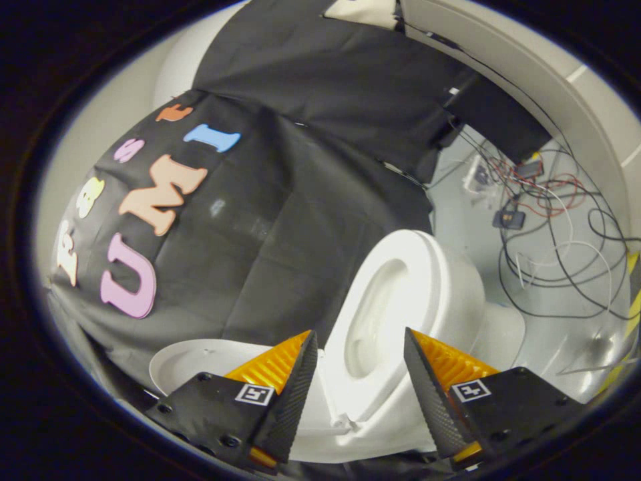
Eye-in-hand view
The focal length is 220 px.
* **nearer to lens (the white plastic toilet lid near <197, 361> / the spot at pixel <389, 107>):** the white plastic toilet lid near <197, 361>
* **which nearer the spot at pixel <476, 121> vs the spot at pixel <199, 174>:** the spot at pixel <476, 121>
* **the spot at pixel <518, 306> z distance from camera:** 15.0in
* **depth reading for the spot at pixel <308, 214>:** 34.6in
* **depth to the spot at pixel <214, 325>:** 25.0in
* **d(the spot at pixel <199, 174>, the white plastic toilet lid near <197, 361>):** 30.1in
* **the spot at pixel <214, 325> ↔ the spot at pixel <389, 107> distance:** 51.9in
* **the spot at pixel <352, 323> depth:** 18.0in
